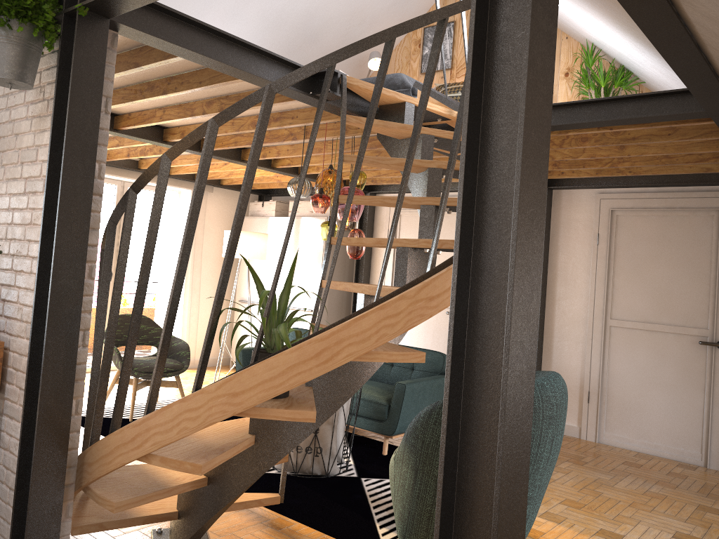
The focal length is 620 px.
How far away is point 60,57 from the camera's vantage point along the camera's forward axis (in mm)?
2524

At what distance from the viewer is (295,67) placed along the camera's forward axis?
3.44 meters

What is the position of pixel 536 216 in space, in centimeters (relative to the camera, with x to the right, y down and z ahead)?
(36, -5, 127)

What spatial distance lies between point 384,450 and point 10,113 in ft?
11.2

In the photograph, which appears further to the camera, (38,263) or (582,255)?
(582,255)

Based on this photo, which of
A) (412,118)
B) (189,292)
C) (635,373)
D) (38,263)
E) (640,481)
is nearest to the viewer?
(38,263)

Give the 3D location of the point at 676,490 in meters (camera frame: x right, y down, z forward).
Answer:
(2.28, 1.78, 4.47)

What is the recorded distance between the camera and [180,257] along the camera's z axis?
238 cm

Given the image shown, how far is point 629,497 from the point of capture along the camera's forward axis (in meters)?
4.24

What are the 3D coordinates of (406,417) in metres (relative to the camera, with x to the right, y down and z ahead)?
(0.36, 1.33, 4.74)

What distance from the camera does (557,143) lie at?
14.6 ft

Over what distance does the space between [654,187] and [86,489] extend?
5.04m

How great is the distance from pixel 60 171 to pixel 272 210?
17.6 ft

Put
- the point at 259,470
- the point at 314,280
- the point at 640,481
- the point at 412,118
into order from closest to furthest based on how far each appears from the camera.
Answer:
the point at 259,470
the point at 412,118
the point at 640,481
the point at 314,280

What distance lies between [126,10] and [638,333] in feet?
16.2

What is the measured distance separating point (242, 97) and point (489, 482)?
3251mm

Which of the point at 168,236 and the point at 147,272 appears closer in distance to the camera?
the point at 147,272

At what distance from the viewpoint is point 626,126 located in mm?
3760

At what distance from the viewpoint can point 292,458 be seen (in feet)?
13.6

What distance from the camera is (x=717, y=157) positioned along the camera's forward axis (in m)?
4.49

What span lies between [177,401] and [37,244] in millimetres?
1036

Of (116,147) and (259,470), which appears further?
(116,147)

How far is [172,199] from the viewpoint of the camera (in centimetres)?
762
